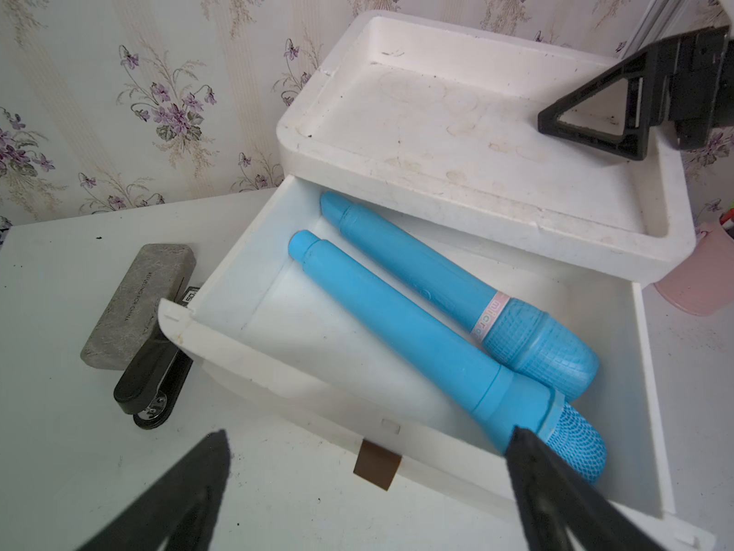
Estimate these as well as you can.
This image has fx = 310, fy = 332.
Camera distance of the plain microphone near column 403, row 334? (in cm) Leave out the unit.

20

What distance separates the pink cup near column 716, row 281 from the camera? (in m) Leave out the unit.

0.42

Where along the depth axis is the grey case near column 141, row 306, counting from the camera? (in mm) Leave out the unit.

375

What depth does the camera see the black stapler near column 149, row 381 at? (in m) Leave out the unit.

0.31

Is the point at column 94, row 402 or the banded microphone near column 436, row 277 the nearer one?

banded microphone near column 436, row 277

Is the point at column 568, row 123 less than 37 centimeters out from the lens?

yep

